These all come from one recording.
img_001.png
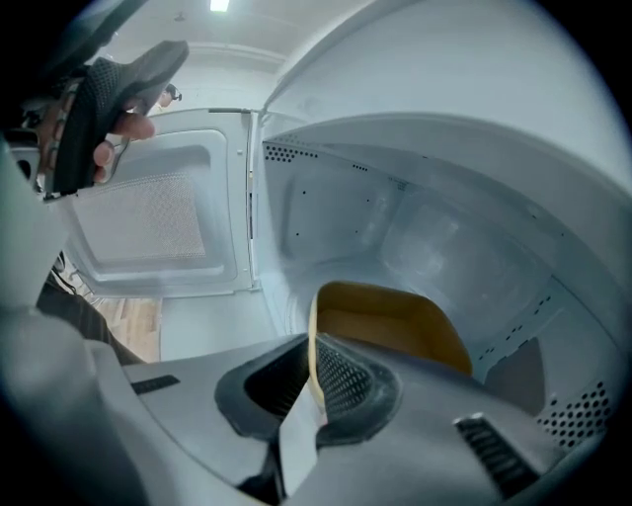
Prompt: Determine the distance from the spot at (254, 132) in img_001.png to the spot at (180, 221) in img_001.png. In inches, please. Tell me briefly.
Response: 5.2 inches

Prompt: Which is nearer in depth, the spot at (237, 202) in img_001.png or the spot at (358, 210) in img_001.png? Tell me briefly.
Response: Pretty sure it's the spot at (237, 202) in img_001.png.

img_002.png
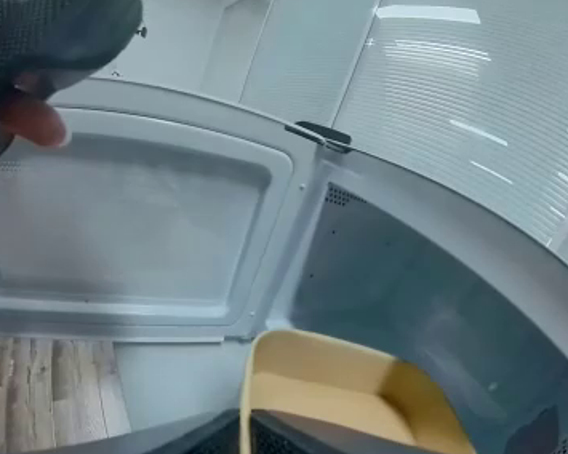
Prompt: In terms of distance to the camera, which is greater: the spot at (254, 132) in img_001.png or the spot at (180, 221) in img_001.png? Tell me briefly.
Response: Farther: the spot at (180, 221) in img_001.png

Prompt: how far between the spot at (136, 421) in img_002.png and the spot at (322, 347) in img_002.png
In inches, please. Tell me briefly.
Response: Roughly 7.2 inches in a straight line.

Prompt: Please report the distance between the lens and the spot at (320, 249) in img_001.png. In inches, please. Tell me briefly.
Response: It's about 10.2 inches away.

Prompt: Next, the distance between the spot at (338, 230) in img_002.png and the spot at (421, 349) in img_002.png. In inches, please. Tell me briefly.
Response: Somewhere around 9.8 inches.

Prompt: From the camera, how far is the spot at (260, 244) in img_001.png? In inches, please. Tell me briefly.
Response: Close to 7.4 inches.

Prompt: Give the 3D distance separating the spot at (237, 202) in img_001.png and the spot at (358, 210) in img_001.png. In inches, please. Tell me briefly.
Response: Looks like 7.4 inches.

